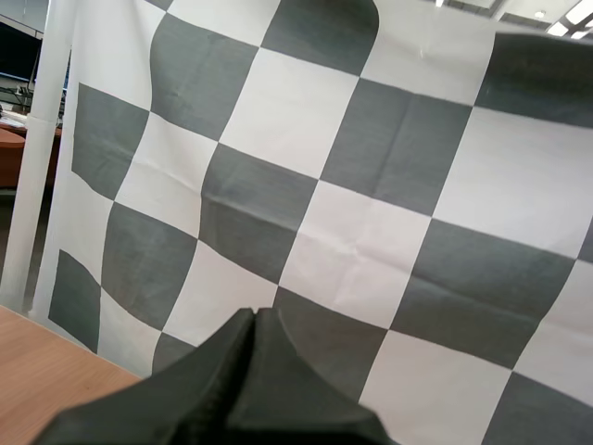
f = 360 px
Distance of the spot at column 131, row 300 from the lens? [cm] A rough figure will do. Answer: 58 centimetres
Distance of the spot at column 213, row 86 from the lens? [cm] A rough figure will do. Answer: 52 centimetres
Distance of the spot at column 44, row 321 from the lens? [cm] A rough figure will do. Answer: 69 centimetres
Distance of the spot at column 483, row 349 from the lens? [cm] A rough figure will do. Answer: 45 centimetres
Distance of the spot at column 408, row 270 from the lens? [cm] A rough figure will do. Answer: 46 centimetres
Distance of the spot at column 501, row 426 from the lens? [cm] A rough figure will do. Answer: 45 centimetres
